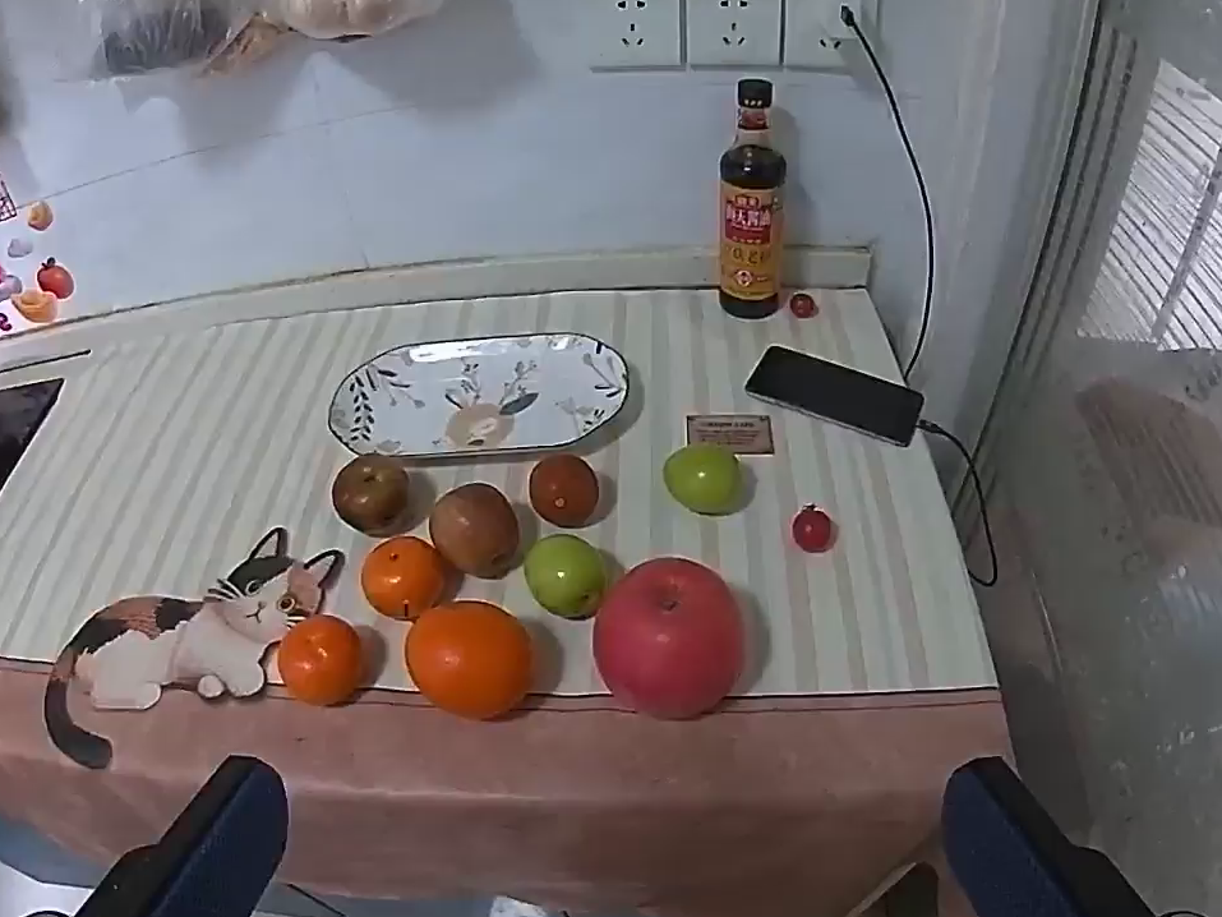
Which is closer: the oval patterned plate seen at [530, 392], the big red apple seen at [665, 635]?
the big red apple
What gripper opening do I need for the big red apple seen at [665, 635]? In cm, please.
roughly 9.4 cm
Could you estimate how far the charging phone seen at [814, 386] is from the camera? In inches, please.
roughly 27.6 in
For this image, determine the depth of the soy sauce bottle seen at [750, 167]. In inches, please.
roughly 26.0 in
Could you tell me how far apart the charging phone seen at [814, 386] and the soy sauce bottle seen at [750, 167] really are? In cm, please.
roughly 20.9 cm
